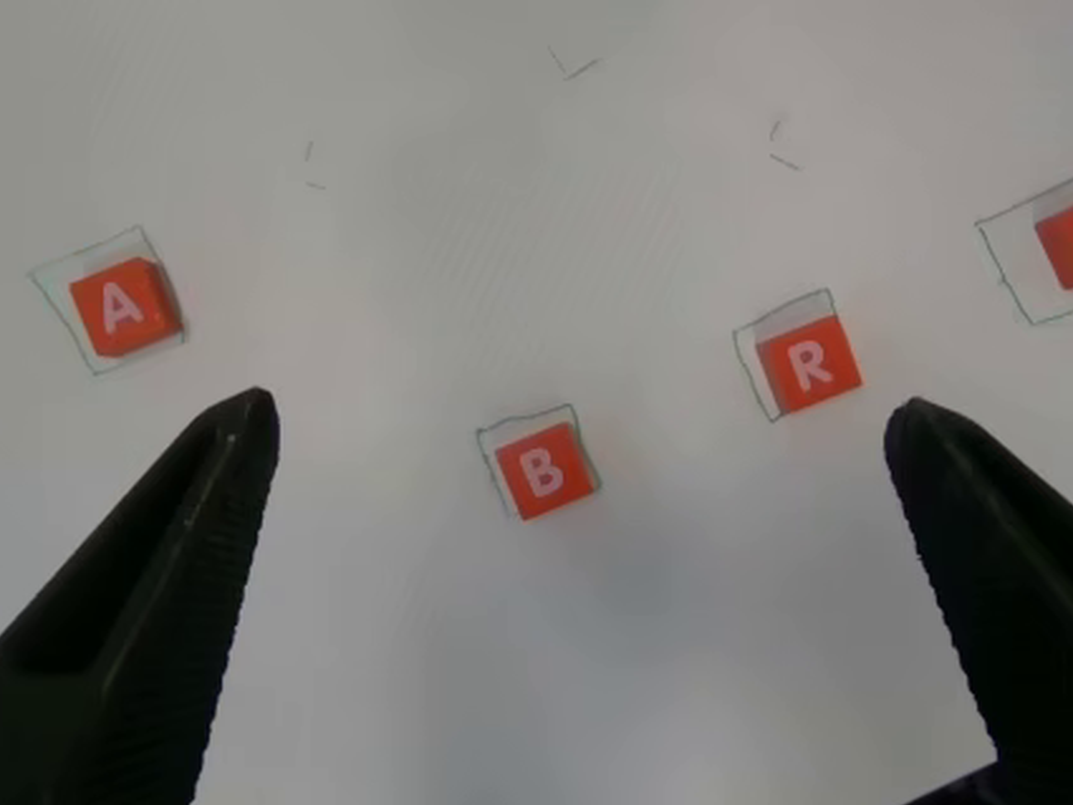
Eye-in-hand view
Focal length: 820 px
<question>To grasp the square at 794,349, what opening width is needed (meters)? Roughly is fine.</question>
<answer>0.04 meters</answer>
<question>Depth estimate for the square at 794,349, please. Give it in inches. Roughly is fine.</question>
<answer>12 inches</answer>
